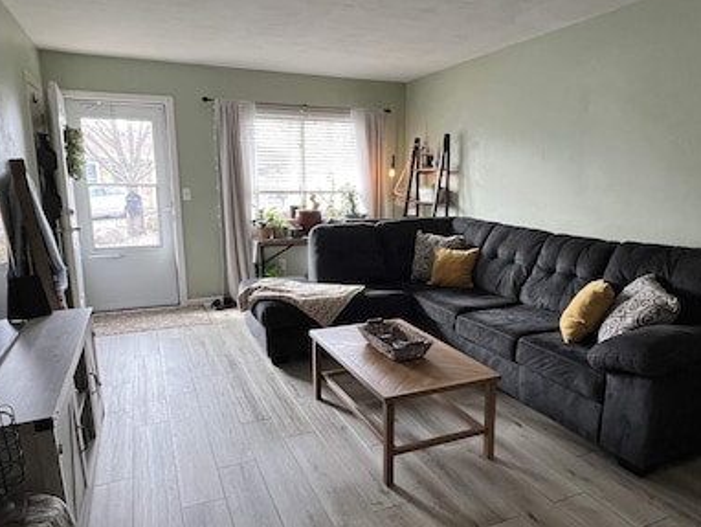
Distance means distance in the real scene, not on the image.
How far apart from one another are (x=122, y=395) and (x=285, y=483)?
4.87 feet

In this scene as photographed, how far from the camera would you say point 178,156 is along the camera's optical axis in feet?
17.4

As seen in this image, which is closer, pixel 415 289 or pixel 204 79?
pixel 415 289

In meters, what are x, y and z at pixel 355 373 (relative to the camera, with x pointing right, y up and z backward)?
(0.03, -0.53, -2.46)

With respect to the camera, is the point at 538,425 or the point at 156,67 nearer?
the point at 538,425

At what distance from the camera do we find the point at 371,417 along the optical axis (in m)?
2.70

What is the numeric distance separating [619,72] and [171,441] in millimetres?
3506

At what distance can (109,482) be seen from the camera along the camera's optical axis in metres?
2.35

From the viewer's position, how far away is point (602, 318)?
2730 millimetres

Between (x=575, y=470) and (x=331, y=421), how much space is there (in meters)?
1.27

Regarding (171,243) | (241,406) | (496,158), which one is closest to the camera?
(241,406)

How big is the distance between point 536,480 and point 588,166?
92.2 inches

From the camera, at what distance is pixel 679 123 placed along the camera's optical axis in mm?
2968

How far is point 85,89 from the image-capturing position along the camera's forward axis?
494 cm

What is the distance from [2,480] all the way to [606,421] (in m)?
2.31

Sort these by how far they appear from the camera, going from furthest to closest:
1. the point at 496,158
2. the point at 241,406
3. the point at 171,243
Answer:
the point at 171,243, the point at 496,158, the point at 241,406

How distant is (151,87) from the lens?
202 inches

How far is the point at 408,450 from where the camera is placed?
222 cm

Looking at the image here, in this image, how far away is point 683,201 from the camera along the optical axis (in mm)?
2980

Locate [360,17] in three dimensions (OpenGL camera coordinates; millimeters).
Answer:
(82, 1662, -3570)

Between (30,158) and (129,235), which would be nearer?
(30,158)

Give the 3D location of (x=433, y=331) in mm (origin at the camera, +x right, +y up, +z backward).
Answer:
(638, -514, -3846)

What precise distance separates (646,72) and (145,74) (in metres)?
4.28
